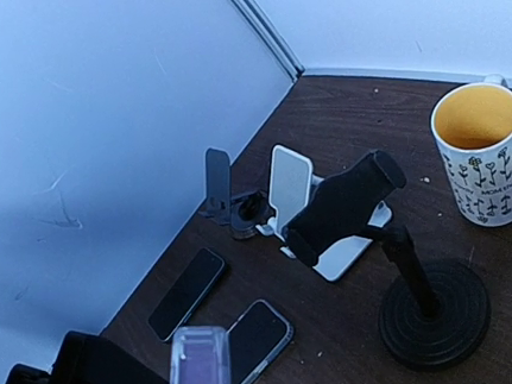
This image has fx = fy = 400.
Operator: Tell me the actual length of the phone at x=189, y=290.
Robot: approx. 145 mm
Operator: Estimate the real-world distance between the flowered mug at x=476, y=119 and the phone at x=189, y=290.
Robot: approx. 435 mm
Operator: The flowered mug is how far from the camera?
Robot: approx. 314 mm
